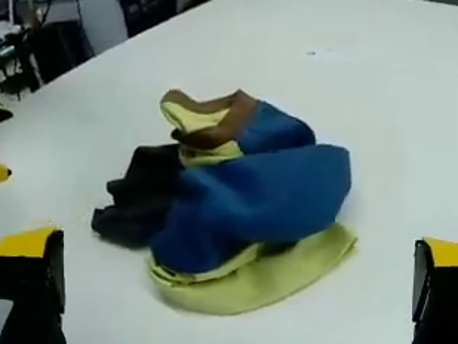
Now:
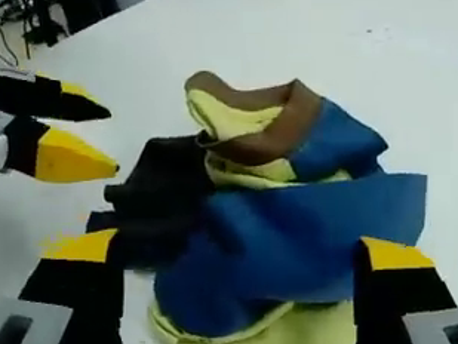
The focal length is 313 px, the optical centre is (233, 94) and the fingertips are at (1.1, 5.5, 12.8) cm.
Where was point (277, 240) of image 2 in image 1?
[234, 196]
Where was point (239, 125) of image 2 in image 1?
[200, 123]
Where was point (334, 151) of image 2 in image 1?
[268, 134]
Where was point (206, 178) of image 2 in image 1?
[180, 165]
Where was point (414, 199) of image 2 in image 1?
[337, 163]
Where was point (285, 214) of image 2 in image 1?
[236, 177]
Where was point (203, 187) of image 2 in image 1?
[180, 175]
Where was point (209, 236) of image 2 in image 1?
[185, 199]
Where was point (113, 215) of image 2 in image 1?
[112, 208]
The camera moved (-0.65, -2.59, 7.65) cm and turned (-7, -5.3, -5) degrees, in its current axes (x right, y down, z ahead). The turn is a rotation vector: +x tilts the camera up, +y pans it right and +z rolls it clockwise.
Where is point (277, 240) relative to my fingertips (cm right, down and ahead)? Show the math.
In image 1: (234, 196)
Lens distortion: too large to triangulate
Depth ≈ 12.6 cm
Right of the camera ≈ 1.9 cm
Down from the camera ≈ 6.4 cm
Offset = (right, down, depth) - fingertips = (1.9, 6.4, 12.6) - (1.1, 5.5, 12.8) = (0.8, 0.9, -0.2) cm
Between the fingers? yes
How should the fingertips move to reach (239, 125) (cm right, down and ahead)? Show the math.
In image 1: (200, 123)
Lens distortion: small
With the camera's turn undone = (200, 123) rotated by (7, 5.3, 5) degrees = (228, 83)
Parallax in y = 83 - 125 = -42 px
Pixels from centre = 83 - 94 = -11 px
Depth = (focal length · move down - pixels from centre · move ahead) / parallax = (313 · (-2.59) - (-11) · 7.65) / (-42) = (-810.67 - (-84.15)) / (-42) = -726.52 / (-42) = 17.3 cm
Right of the camera = (x - centre x) · depth / focal length = (239 - 233) · 17.3 / 313 = 0.3 cm
Down from the camera = (y - centre y) · depth / focal length = (125 - 94) · 17.3 / 313 = 1.7 cm
Offset = (right, down, depth) - fingertips = (0.3, 1.7, 17.3) - (1.1, 5.5, 12.8) = (-0.8, -3.8, 4.5) cm
Between the fingers? no
